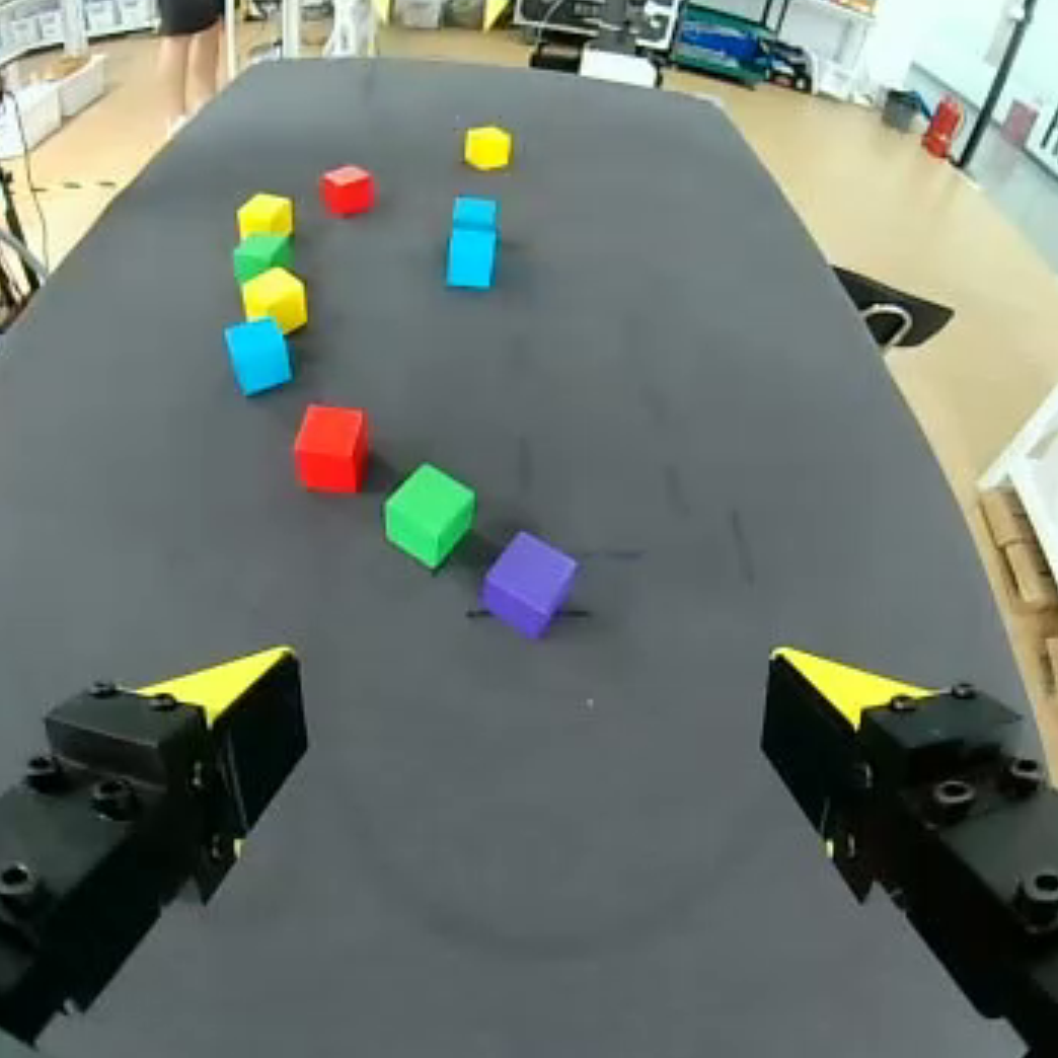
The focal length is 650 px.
To touch the purple cube at <527, 585> and then the red cube at <332, 442>, should the gripper travel to the right or left? left
Turning the image 90 degrees clockwise, in which half would the yellow cube at <272, 296> land, top or bottom? top
After a quarter turn to the left, which edge would the yellow cube at <272, 296> be closer to, the top or bottom? bottom
If I tell you to grab whichever is farther left in the image, which do you take, the red cube at <332, 442> or the purple cube at <527, 585>? the red cube
